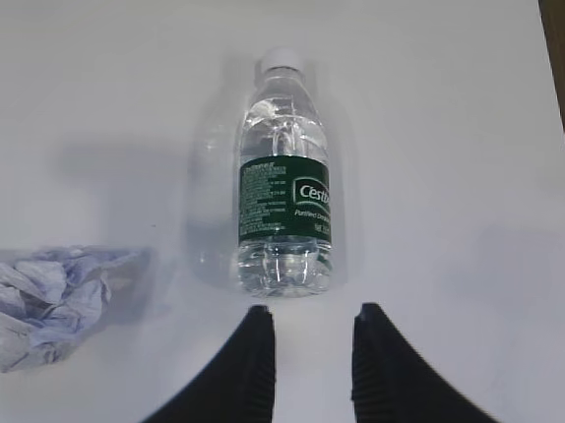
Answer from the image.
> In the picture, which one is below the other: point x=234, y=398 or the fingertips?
In the picture, point x=234, y=398 is below the fingertips.
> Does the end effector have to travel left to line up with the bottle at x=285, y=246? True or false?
True.
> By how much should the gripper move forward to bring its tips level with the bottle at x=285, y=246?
Roughly 0.157m ahead of the tips.
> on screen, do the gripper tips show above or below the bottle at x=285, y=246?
The gripper tips appear below the bottle at x=285, y=246 in the frame.
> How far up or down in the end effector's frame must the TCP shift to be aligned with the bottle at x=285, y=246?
Go 0.062m down.
